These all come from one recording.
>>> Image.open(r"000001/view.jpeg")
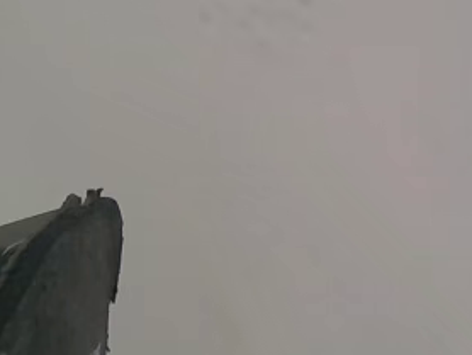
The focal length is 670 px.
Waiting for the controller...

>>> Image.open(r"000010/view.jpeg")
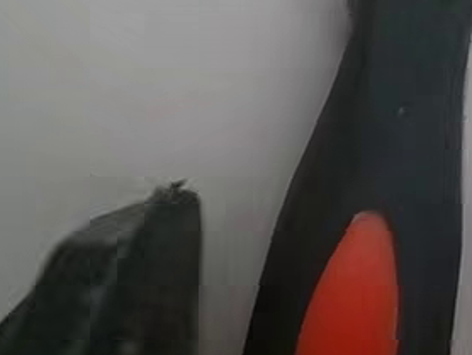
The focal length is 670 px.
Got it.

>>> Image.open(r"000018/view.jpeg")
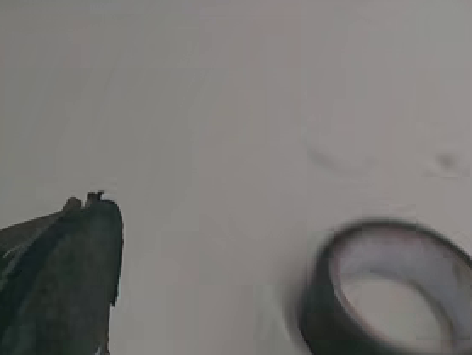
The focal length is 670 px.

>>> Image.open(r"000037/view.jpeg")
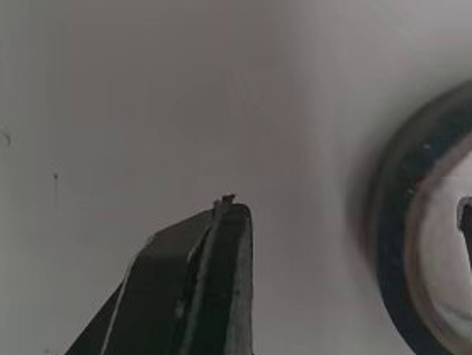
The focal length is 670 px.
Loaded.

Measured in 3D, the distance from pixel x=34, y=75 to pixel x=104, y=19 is 1.5 centimeters.
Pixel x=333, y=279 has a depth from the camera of 11.2 centimeters.
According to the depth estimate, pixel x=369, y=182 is 10.9 centimeters from the camera.
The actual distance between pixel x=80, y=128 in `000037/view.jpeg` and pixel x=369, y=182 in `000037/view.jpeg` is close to 4.8 centimeters.
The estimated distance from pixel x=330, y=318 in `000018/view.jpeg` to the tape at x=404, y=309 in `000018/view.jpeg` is 2.6 centimeters.
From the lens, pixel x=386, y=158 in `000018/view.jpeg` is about 23.1 centimeters away.
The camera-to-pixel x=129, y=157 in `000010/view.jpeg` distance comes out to 10.7 centimeters.
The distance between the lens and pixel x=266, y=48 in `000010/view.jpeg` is 10.9 centimeters.
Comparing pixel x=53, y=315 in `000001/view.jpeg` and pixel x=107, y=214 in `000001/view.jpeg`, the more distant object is pixel x=107, y=214 in `000001/view.jpeg`.
